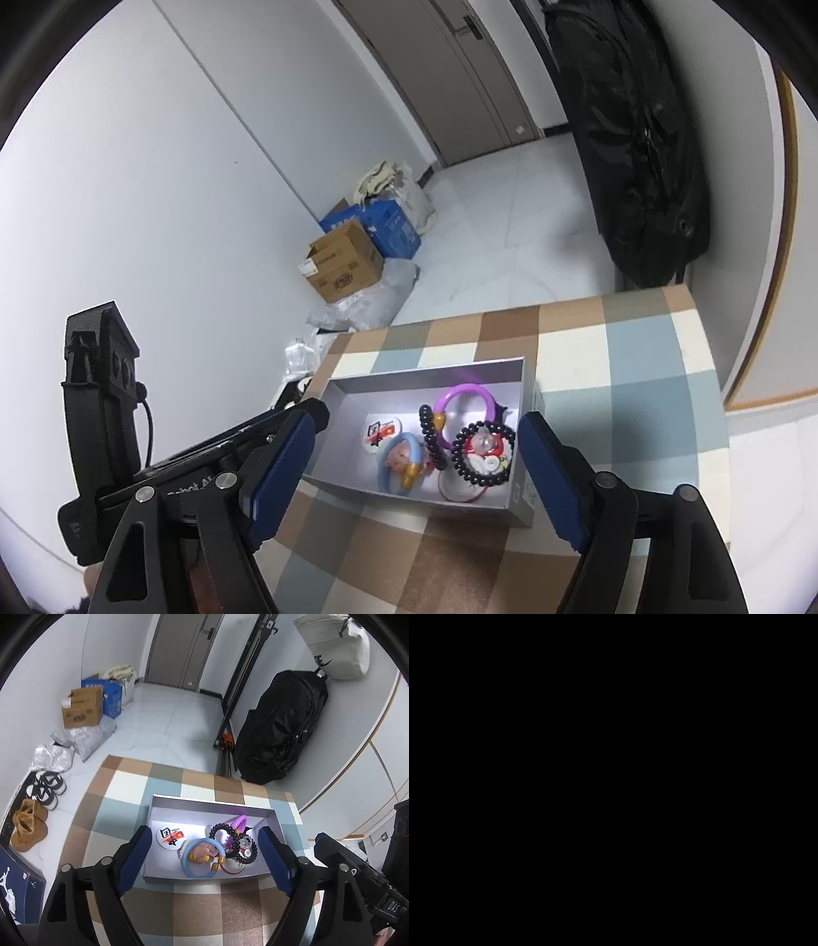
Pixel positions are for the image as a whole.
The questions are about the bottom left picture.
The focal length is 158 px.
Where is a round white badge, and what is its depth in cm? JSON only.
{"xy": [170, 835], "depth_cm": 21.2}
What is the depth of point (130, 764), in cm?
27.8
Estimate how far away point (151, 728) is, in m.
1.108
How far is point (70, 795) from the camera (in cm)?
57.8
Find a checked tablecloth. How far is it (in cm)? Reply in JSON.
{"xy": [123, 793], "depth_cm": 23.5}
